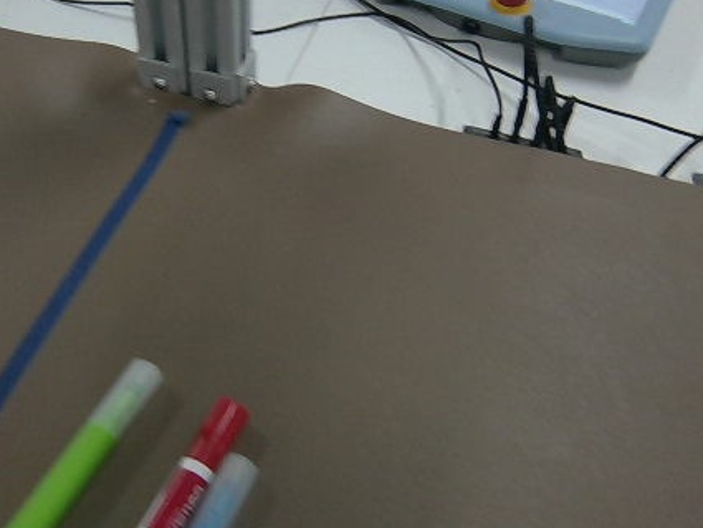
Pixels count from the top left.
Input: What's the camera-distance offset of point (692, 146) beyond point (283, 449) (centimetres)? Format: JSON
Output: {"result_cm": 19.4}
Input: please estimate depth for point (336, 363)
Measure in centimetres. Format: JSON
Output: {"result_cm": 34.8}
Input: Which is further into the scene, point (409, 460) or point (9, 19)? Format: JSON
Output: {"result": "point (9, 19)"}
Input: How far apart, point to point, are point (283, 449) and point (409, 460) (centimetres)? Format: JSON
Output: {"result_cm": 5.4}
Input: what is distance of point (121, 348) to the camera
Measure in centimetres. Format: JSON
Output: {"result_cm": 34.9}
